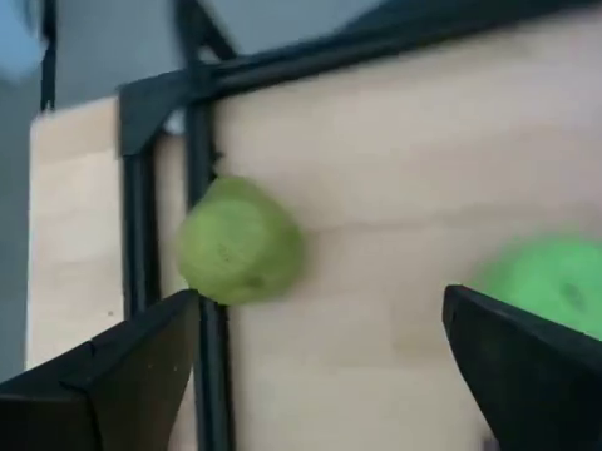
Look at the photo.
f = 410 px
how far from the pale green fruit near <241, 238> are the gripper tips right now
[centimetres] 12.5
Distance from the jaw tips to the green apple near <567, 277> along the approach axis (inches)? 2.7
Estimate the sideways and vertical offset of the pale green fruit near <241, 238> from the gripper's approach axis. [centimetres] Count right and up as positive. (-3.3, -2.8)
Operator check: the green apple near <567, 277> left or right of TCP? right
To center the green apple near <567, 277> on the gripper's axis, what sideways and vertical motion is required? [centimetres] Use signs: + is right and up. (11.9, -2.8)
